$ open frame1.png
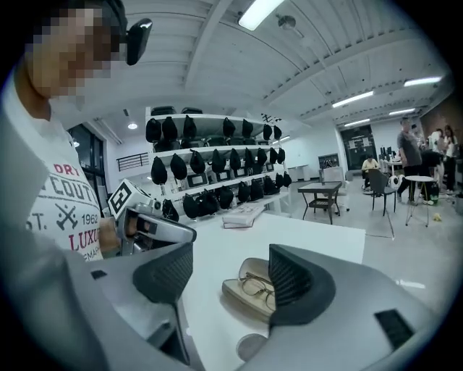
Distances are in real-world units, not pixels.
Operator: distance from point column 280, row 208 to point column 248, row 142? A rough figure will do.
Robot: 149 centimeters
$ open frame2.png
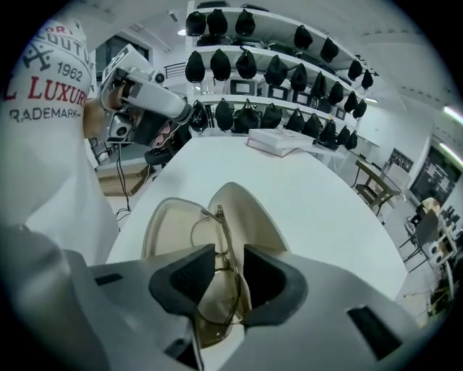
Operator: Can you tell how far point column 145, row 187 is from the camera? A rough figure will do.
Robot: 132 centimeters
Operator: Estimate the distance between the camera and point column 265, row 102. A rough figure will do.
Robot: 75 centimeters
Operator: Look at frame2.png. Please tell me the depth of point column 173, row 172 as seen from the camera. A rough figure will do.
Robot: 29 centimeters
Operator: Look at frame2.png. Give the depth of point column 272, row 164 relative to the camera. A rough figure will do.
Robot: 34 centimeters
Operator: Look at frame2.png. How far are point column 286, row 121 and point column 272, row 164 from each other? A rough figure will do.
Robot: 96 centimeters
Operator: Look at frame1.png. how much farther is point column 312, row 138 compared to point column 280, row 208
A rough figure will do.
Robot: 164 centimeters
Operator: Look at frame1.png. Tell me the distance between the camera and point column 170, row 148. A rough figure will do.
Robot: 107 centimeters
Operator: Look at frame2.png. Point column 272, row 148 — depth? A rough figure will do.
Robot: 37 centimeters
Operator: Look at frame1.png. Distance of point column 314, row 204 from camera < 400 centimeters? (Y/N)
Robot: Y
